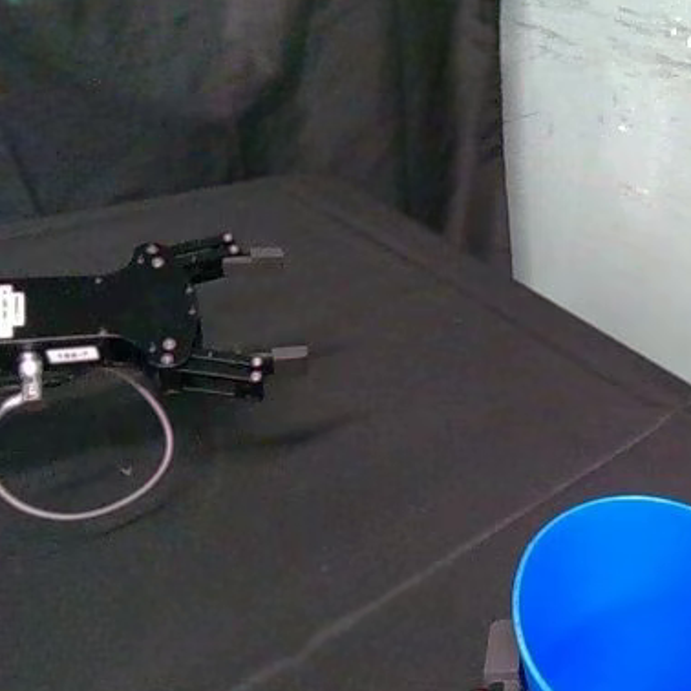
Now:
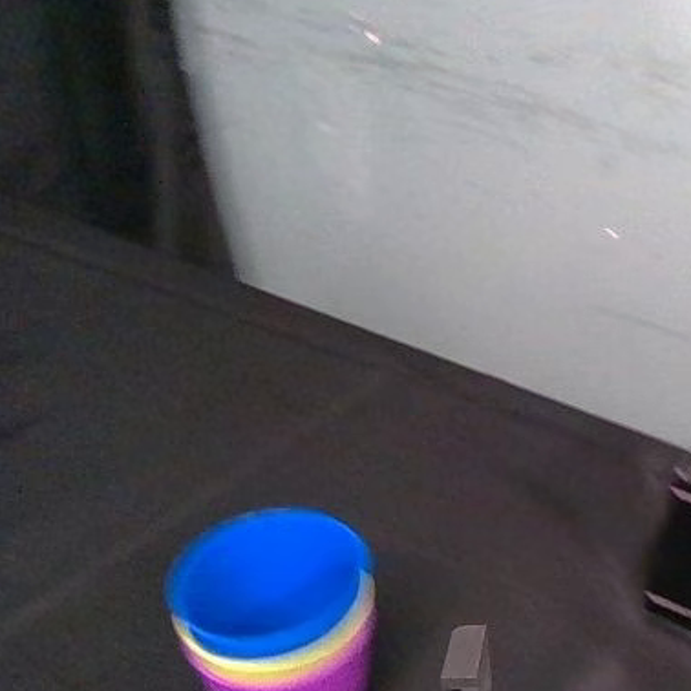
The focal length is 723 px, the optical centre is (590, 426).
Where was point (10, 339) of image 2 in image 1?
[333, 328]
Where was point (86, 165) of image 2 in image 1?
[403, 151]
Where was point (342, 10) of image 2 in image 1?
[664, 11]
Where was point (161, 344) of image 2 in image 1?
[458, 351]
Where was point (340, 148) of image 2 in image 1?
[634, 151]
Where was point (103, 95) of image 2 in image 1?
[427, 87]
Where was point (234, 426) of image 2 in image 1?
[521, 456]
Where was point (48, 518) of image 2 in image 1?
[356, 530]
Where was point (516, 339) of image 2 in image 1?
out of view
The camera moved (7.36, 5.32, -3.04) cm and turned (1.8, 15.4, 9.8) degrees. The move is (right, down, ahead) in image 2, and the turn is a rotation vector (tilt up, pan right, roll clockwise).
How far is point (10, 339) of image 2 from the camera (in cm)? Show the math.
Same point in image 1: (333, 328)
Lens distortion: too large to triangulate
Depth ≈ 53.9 cm
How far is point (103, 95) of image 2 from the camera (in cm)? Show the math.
Same point in image 1: (427, 87)
Lens distortion: too large to triangulate
Depth ≈ 82.2 cm
